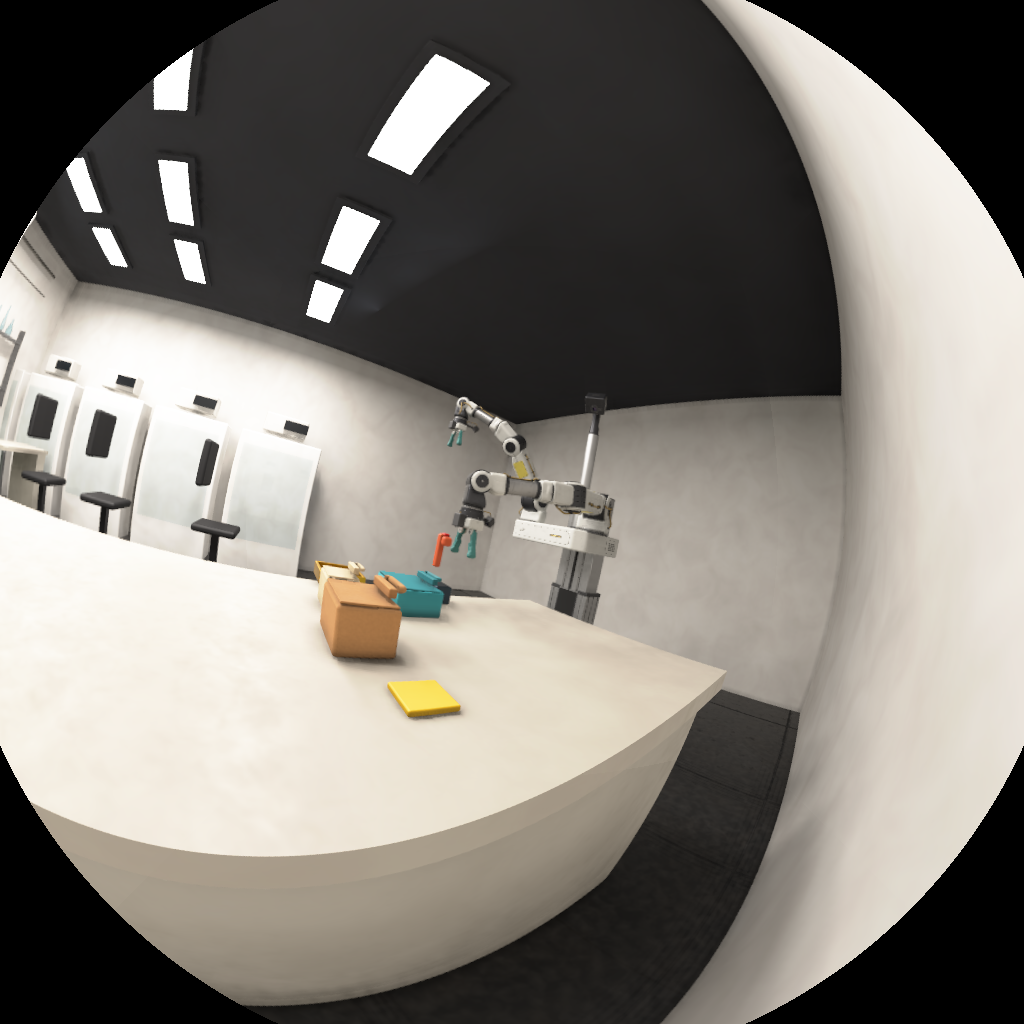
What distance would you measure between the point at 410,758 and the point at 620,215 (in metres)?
2.371

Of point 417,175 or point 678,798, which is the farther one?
point 417,175

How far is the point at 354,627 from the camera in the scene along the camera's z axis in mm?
416

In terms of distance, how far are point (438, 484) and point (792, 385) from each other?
188.51 inches

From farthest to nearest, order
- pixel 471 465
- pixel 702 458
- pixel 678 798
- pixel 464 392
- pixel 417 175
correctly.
pixel 471 465 → pixel 464 392 → pixel 702 458 → pixel 417 175 → pixel 678 798

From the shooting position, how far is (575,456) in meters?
4.702

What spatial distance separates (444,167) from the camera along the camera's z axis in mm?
1186

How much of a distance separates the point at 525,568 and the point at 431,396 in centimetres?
296.6

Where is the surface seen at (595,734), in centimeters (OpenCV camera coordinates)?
(10.4, 27.6, 35.0)

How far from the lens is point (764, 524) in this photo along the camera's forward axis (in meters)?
2.610

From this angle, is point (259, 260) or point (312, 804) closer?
point (312, 804)

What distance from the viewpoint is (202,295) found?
7.373ft

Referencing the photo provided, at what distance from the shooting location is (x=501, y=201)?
1.441 meters

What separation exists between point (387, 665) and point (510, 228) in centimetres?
241.8

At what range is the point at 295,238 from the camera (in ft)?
5.610

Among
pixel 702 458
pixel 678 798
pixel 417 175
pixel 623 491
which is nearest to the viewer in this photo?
pixel 678 798

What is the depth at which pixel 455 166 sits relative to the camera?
3.869 feet

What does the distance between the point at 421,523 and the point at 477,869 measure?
4.901 metres

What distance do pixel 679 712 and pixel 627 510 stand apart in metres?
3.640

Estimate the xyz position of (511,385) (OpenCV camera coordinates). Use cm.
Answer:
(-0.7, -168.3, 430.4)

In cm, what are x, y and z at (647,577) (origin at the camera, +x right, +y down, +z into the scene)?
(149.8, 72.4, 350.2)

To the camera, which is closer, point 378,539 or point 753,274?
point 753,274

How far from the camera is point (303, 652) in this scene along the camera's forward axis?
379mm
